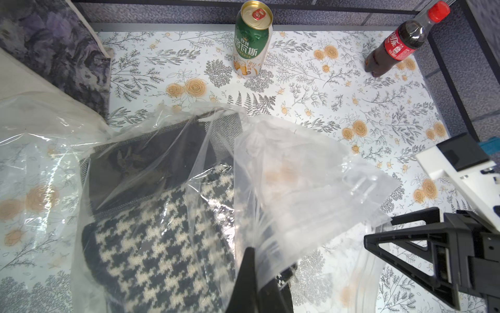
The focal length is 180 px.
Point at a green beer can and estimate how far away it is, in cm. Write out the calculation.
Position in the image: (253, 41)
Edge pixels: (234, 37), (270, 40)
Size in the image = √((270 - 234)² + (40 - 37)²) = 36 px
Actual size ≈ 6.2 cm
Distance = focal length · actual size / size in the image = 180 · 6.2 / 36 = 31.0 cm
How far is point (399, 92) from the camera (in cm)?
48.2
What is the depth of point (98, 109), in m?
0.297
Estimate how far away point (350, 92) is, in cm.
44.1
